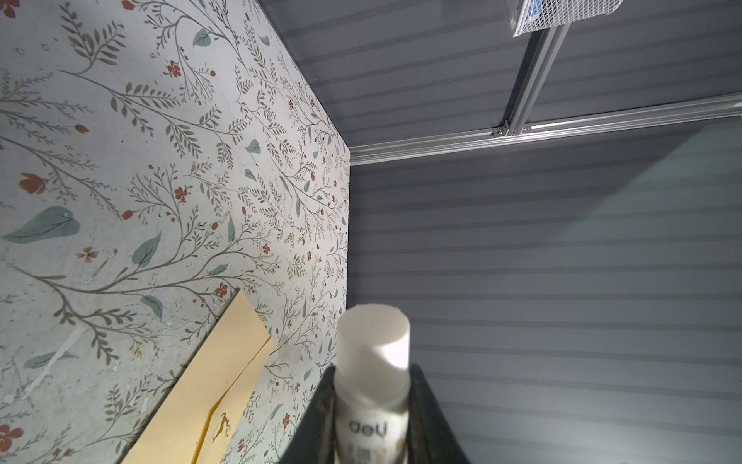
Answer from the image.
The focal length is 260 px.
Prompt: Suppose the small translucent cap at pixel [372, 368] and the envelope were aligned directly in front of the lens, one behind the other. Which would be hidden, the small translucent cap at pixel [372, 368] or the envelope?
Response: the envelope

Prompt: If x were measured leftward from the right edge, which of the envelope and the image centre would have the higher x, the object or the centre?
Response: the object

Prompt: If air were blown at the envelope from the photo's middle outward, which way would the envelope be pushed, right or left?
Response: left

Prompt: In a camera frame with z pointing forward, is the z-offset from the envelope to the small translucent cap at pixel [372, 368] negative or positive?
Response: negative

